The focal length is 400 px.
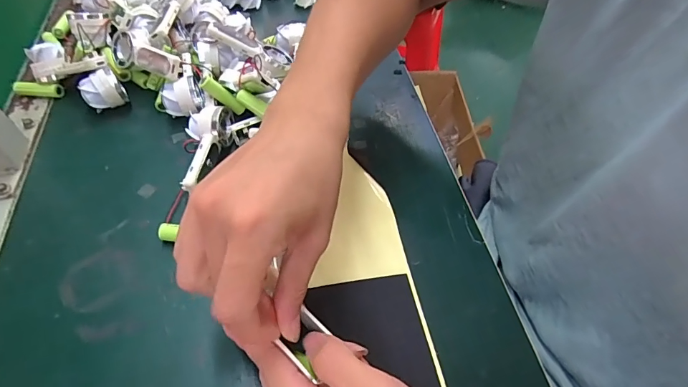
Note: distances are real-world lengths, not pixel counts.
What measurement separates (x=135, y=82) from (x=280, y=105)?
0.282 meters

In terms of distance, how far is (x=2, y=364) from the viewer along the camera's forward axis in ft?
0.898

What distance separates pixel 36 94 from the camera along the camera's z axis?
1.409 ft

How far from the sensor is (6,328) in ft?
0.942

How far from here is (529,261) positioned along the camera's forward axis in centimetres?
36.5

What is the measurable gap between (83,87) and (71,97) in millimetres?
50

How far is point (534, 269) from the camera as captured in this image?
1.161 feet

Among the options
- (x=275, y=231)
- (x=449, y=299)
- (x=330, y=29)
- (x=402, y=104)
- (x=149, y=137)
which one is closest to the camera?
(x=275, y=231)

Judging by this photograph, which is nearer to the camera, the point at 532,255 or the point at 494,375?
the point at 494,375

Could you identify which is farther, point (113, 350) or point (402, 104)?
point (402, 104)

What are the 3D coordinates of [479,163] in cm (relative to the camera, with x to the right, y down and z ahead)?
(17.5, -3.9, 51.5)

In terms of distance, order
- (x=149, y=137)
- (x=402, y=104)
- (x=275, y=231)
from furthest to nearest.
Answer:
(x=402, y=104)
(x=149, y=137)
(x=275, y=231)

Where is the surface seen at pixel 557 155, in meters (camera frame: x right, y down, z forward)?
(0.179, -0.031, 0.335)

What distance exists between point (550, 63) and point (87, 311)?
1.302ft

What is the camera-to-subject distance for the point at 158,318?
0.298m

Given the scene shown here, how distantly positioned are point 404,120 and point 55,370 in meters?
0.371

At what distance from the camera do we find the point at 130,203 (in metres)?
0.359

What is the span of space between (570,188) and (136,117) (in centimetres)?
42.1

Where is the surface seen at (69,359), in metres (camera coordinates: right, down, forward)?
(-0.191, 0.115, 0.279)

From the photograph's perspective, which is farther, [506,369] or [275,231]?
[506,369]

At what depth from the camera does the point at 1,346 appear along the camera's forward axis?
28.1cm

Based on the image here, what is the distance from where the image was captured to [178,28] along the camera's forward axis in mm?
450

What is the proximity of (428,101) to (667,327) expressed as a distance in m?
0.825
